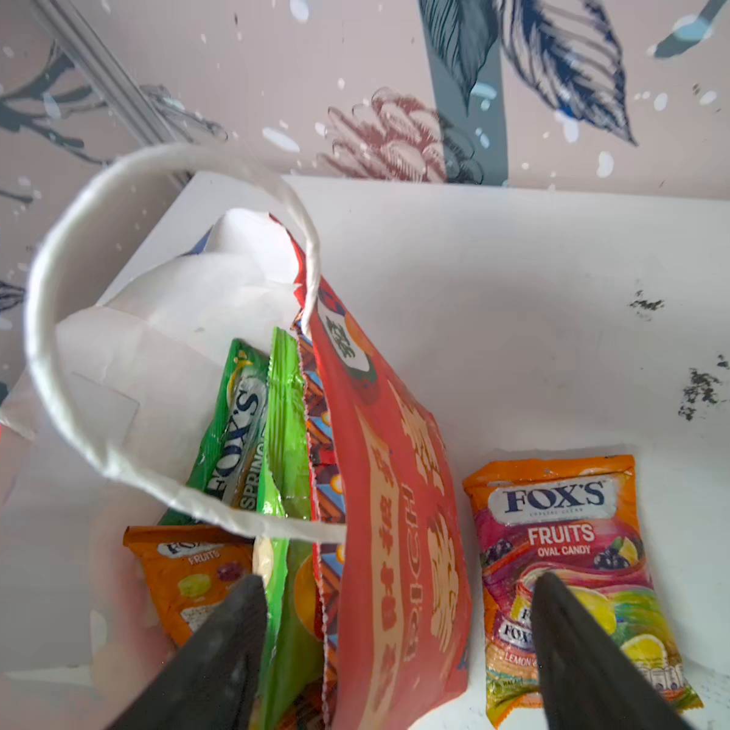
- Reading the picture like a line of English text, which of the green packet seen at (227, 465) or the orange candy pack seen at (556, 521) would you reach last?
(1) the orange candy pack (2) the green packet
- (1) the orange candy pack
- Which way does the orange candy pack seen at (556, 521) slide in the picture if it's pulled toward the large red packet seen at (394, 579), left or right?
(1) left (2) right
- (1) left
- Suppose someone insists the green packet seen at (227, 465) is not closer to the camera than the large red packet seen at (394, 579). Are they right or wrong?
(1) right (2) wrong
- (1) right
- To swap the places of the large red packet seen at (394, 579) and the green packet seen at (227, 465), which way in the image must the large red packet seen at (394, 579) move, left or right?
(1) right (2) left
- (2) left
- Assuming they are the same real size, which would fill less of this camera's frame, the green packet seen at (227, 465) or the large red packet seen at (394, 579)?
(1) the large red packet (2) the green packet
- (2) the green packet
